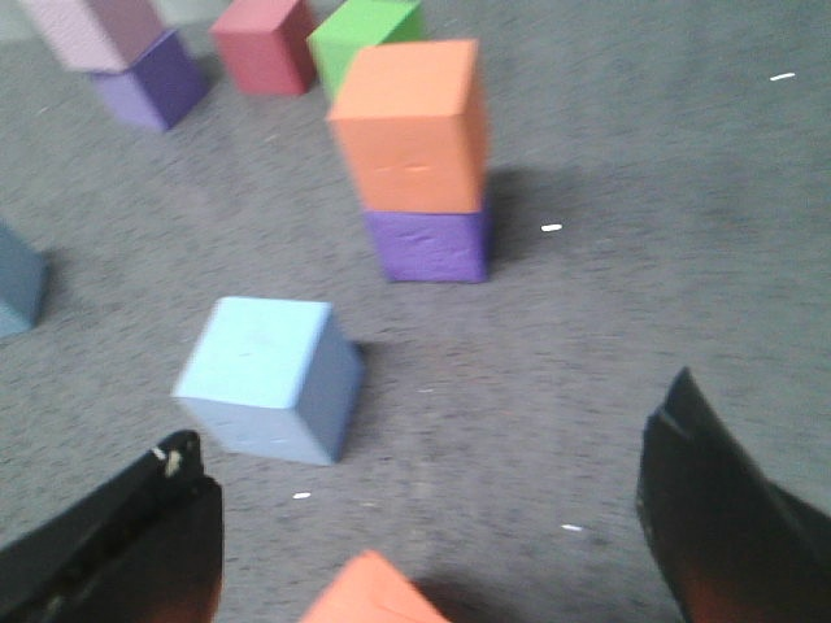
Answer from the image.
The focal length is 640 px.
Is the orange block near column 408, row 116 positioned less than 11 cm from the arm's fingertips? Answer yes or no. No.
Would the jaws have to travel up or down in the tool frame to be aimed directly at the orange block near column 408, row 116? Up.
